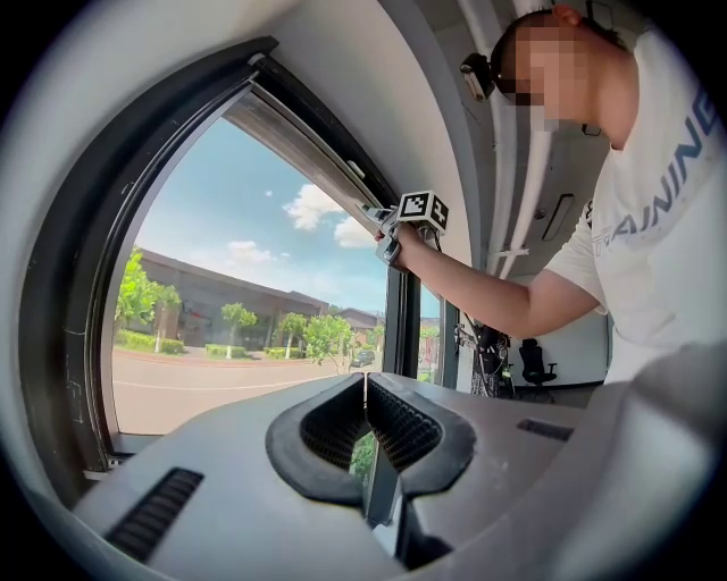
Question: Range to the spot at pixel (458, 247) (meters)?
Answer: 1.159

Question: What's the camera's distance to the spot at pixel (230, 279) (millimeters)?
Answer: 284

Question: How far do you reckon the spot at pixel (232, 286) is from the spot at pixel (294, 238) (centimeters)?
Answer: 19.4

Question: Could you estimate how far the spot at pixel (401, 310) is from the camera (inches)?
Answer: 28.2

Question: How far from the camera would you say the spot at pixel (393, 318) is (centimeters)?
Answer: 72.1

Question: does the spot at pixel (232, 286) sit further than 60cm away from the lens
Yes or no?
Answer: No.

